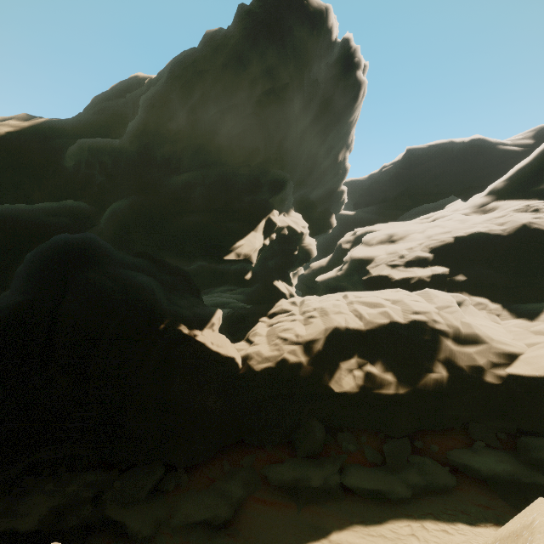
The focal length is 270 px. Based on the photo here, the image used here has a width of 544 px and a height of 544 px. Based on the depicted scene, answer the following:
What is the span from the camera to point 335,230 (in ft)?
149

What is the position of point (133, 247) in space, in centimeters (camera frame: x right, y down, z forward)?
(-781, -137, 1538)

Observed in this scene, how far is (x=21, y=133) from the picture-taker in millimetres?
25078

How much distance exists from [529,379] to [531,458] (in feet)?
8.91

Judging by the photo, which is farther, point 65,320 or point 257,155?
point 257,155

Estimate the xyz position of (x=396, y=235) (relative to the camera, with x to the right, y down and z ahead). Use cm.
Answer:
(1088, -323, 2377)

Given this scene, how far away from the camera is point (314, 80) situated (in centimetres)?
2445

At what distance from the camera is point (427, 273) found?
17.8m

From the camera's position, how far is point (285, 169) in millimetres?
23406

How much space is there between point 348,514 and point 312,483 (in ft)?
4.79

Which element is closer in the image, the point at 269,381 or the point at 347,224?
the point at 269,381

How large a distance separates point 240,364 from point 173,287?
17.2 ft

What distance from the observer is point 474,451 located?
10547 millimetres

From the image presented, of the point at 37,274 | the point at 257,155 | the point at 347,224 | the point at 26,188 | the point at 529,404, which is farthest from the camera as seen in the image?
the point at 347,224

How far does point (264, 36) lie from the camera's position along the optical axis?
18953 mm

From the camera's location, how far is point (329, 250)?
4706cm

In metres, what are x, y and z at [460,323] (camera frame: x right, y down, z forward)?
(8.96, 2.45, 12.94)

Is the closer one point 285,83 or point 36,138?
point 285,83

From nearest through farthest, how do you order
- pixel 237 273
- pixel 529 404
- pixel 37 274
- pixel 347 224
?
1. pixel 37 274
2. pixel 529 404
3. pixel 237 273
4. pixel 347 224

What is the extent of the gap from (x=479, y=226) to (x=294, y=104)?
17.6m

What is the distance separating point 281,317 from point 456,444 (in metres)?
9.46

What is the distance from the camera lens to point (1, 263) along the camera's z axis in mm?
12805

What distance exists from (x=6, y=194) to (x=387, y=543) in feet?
115
